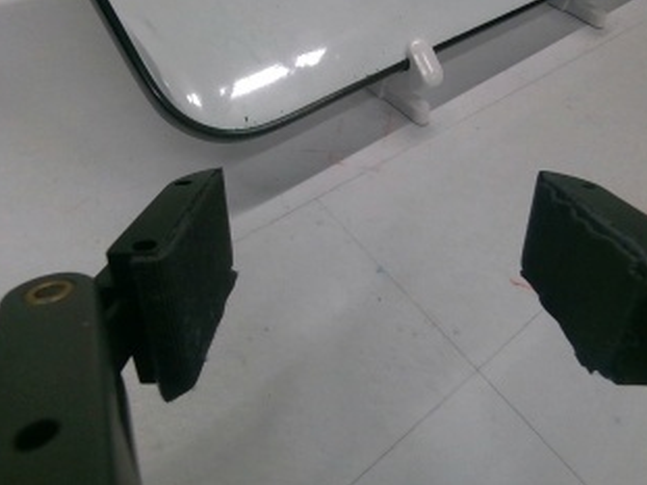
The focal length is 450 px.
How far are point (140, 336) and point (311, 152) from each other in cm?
14.2

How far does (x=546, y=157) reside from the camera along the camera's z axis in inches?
8.42

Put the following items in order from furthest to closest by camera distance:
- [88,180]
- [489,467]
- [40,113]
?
[40,113] > [88,180] > [489,467]

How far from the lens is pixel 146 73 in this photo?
0.505ft

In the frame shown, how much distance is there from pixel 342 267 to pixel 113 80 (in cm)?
15.7

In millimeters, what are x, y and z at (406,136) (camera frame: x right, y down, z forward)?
(41, -51, 217)

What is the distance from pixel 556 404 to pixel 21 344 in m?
0.149

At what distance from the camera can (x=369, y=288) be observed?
6.63 inches

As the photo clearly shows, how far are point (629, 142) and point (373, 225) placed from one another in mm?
150

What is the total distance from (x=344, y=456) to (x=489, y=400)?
2.02 inches

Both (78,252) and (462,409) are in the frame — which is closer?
(462,409)

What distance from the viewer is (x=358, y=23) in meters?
0.190

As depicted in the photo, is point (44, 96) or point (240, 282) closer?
point (240, 282)

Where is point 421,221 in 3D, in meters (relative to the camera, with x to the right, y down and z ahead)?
(0.041, -0.009, 0.188)

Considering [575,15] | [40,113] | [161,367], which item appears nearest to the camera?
[161,367]

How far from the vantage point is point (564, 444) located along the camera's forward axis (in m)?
0.138

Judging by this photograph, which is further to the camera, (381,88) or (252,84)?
(381,88)

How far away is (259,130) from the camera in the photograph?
0.172m

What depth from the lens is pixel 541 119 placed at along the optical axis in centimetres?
23.0

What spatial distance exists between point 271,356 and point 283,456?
0.031 meters

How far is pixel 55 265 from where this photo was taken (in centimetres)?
17.1

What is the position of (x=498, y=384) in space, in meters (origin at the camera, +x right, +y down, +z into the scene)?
(0.059, 0.048, 0.149)

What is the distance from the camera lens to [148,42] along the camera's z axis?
0.504ft
